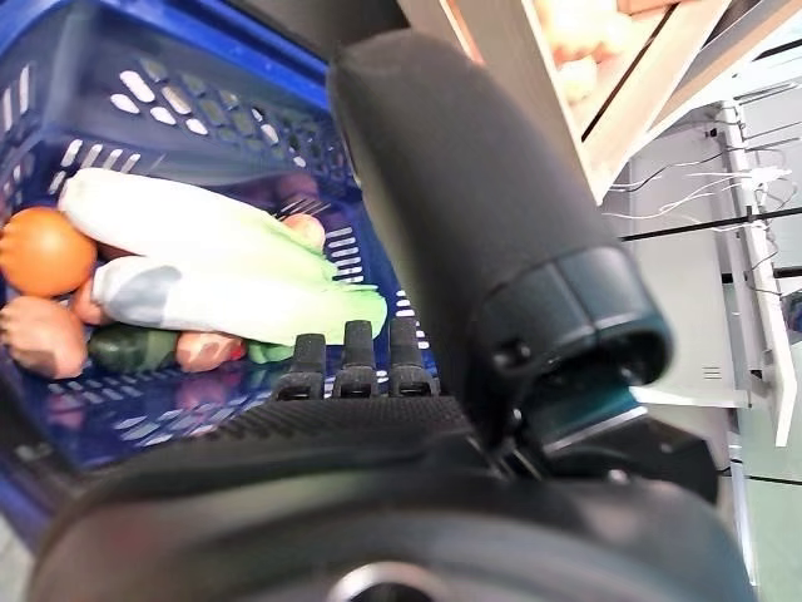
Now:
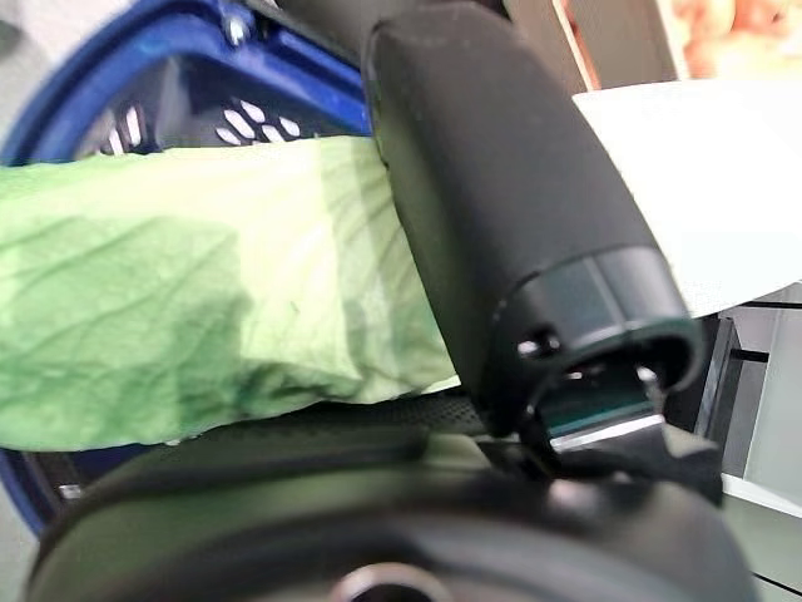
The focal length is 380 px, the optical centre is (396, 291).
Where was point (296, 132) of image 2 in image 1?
[199, 89]
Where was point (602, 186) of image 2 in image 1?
moved
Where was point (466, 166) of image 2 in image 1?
moved
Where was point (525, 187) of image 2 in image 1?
moved
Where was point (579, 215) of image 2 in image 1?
moved
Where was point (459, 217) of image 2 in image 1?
on the gripper
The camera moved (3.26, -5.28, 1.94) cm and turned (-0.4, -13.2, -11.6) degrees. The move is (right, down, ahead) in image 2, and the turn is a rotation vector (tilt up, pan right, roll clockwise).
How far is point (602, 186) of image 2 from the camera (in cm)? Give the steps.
Same point in image 1: it moved, so can't triangulate
Estimated depth: about 5.6 cm
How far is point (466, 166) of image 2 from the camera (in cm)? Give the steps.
Same point in image 1: it moved, so can't triangulate
Estimated depth: about 6.0 cm
